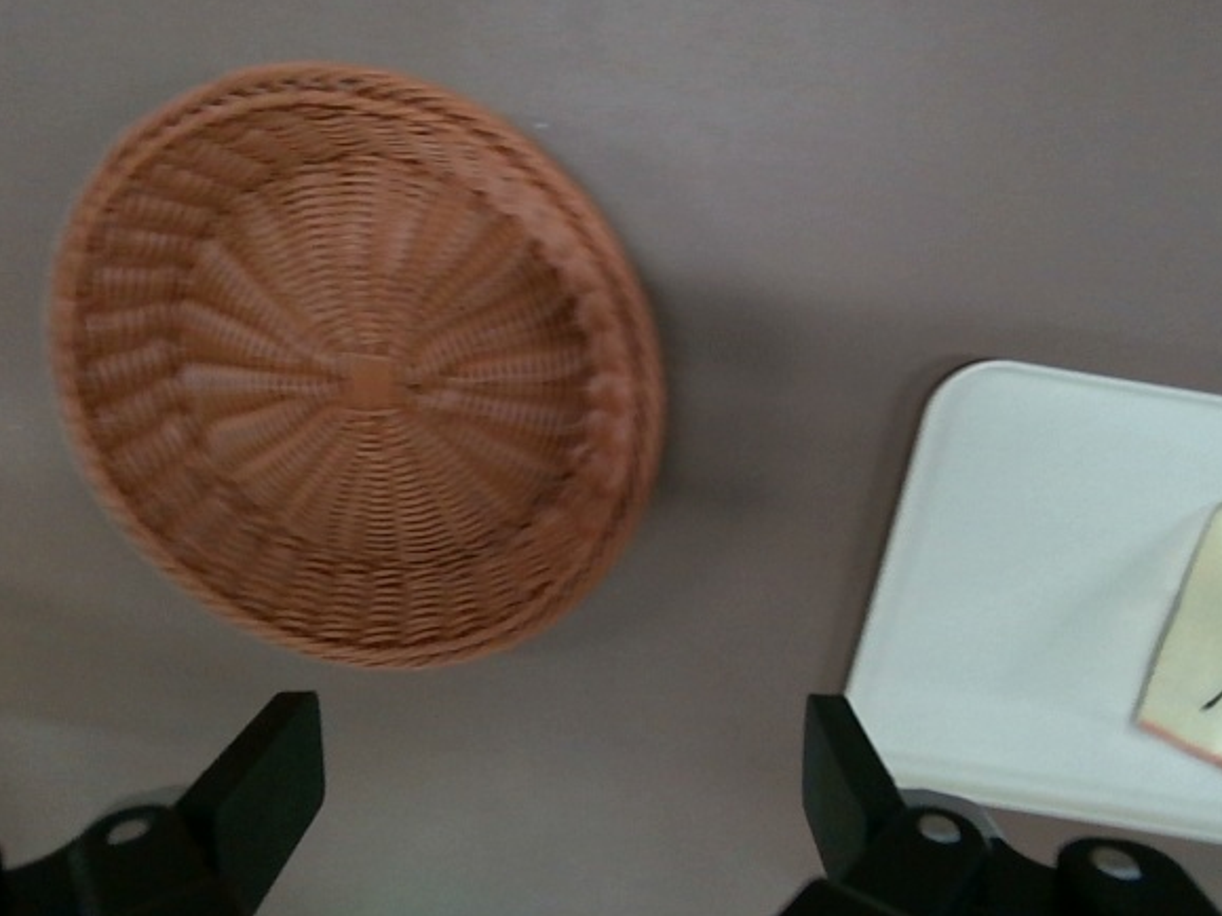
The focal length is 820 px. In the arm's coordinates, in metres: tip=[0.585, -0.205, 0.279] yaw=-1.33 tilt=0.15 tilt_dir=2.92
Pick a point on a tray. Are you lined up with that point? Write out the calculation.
Tray: pixel (1018, 602)
Going straight down, the gripper lands at: (633, 413)
Offset right in the image ≈ 0.212 m
Offset up in the image ≈ -0.124 m
Image right, in the arm's axes = (cos(yaw), sin(yaw)) = (cos(-1.33), sin(-1.33)) = (0.238, -0.971)
Image up, in the arm's axes = (-sin(yaw), cos(yaw)) = (0.971, 0.238)
Move = offset right * image right + offset up * image up = 0.212 * (0.238, -0.971) + (-0.124) * (0.971, 0.238) = (-0.070, -0.235) m
Target = tip + move = (0.585, -0.205) + (-0.070, -0.235) = (0.515, -0.440) m
Distance to move = sqrt((-0.070)^2 + (-0.235)^2) = 0.245 m
Lined up (within 0.02 m)? 0.245 >= 0.02, so no
